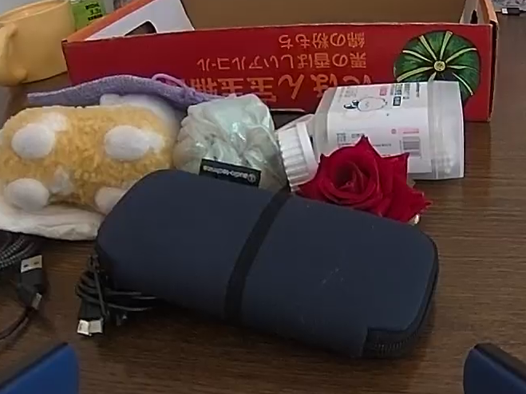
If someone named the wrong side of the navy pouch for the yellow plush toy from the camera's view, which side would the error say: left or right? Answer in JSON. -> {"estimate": "right"}
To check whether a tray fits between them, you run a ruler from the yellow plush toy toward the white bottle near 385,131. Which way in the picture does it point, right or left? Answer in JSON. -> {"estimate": "right"}
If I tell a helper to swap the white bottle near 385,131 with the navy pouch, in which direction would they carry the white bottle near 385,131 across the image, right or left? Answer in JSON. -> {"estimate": "left"}
